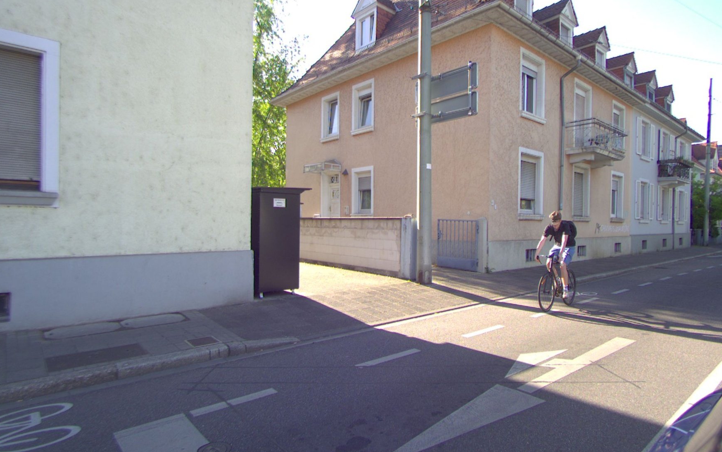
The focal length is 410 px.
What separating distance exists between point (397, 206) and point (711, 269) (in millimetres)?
11251

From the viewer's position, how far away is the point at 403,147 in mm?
14811

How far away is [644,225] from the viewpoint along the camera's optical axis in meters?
21.8

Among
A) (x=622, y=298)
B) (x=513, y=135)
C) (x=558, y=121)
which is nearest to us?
(x=622, y=298)

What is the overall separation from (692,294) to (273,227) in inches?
367

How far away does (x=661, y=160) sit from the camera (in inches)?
928

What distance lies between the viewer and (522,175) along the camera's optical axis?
1370 centimetres

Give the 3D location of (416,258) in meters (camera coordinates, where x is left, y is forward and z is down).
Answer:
(-1.35, 10.01, 0.77)

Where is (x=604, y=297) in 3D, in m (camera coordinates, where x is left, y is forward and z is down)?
(-5.17, 8.81, 1.47)

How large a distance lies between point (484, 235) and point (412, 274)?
10.9ft

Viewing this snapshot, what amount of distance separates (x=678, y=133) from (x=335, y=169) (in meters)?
22.1

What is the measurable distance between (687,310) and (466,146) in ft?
23.2

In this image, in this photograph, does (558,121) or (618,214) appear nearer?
(558,121)

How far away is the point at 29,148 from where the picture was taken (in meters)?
5.28

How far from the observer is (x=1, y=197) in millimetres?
4916

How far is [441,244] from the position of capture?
44.3ft

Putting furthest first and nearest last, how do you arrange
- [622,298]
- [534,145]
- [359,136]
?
[359,136] → [534,145] → [622,298]

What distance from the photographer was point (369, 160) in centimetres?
1612

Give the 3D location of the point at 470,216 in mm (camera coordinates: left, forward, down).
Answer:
(-3380, 12720, -264)

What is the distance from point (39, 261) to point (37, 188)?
94 centimetres

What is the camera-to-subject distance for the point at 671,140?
82.7 feet

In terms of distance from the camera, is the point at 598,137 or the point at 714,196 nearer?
the point at 598,137

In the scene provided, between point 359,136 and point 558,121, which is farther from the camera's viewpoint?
point 359,136
